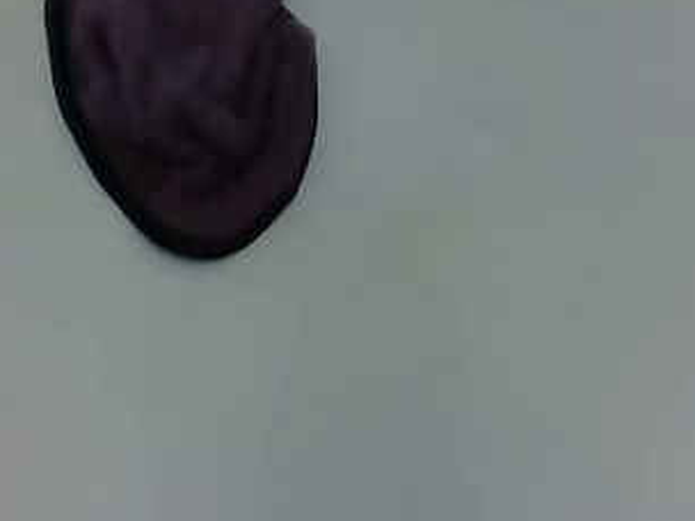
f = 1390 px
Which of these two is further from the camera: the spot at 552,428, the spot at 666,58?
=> spot at 666,58
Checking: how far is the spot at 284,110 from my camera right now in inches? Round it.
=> 23
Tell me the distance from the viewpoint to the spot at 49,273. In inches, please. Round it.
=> 21
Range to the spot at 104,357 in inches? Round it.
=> 21
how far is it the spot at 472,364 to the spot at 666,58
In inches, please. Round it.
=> 7
